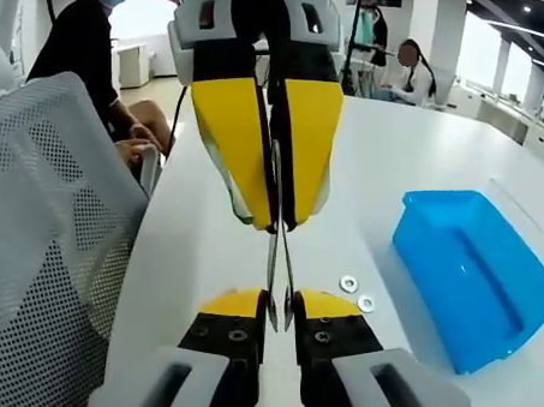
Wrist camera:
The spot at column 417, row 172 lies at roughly 0.346 m from the camera.
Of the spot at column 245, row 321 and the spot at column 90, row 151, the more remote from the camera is the spot at column 90, row 151.
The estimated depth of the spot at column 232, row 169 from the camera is 0.071 m.
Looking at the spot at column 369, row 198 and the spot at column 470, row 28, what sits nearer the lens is the spot at column 369, row 198.
